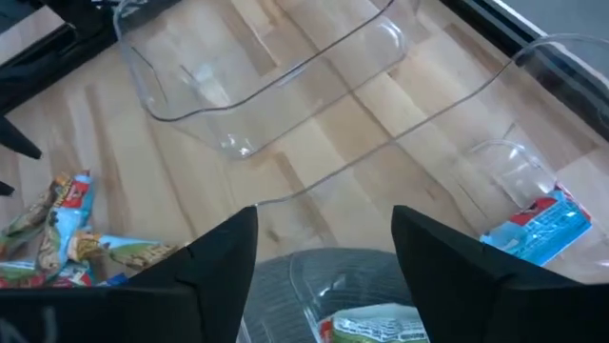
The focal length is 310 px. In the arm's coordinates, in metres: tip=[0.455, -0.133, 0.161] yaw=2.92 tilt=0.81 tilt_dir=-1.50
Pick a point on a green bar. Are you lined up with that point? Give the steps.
Green bar: at (376, 323)
Where the gripper would land if lowered vertically: (374, 268)
Offset right in the picture ~ 0.001 m
Offset up in the picture ~ -0.040 m
Picture right, in the arm's axes = (cos(yaw), sin(yaw)) = (cos(2.92), sin(2.92)) = (-0.976, 0.220)
Picture up, in the arm's axes = (-sin(yaw), cos(yaw)) = (-0.220, -0.976)
Move = offset right * picture right + offset up * picture up = 0.001 * (-0.976, 0.220) + (-0.040) * (-0.220, -0.976) = (0.008, 0.039) m
Goal = tip + move = (0.455, -0.133) + (0.008, 0.039) = (0.463, -0.094) m
Length of the move = sqrt(0.008**2 + 0.039**2) = 0.040 m
Lined up (within 0.02 m)? 0.040 >= 0.02, so no
